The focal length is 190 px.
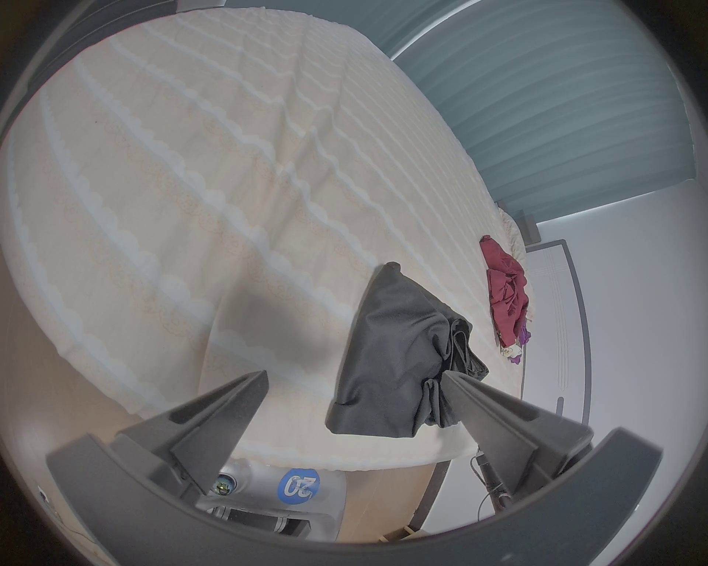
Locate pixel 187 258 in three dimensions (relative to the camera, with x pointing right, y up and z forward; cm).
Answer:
(-12.5, 1.9, 11.6)

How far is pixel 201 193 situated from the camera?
0.416ft

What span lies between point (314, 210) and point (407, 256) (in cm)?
15.9

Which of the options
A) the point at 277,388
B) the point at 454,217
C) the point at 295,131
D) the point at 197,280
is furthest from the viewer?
the point at 454,217

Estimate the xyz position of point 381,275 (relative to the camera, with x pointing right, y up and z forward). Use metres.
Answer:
(0.033, 0.009, 0.220)

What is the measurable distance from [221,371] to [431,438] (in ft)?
1.115

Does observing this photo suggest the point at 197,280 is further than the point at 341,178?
No

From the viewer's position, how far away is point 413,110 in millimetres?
509

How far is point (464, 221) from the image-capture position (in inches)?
20.12

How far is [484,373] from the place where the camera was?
10.44 inches

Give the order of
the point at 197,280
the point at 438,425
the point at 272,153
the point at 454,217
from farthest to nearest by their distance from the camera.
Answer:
the point at 454,217 > the point at 438,425 > the point at 272,153 > the point at 197,280

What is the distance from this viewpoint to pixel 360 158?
10.25 inches

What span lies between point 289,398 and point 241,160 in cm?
22.3

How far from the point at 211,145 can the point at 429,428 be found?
1.548 ft

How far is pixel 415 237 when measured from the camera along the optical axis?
0.311 m

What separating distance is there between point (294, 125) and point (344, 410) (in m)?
0.321

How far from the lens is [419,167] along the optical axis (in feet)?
1.286

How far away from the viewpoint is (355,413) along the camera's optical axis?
159 millimetres

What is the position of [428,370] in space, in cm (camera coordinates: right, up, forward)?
(10.6, -12.3, 24.4)

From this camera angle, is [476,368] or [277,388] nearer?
[277,388]

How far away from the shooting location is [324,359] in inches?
6.78

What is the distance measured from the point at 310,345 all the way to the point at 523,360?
4.641 feet

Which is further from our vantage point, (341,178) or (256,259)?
(341,178)
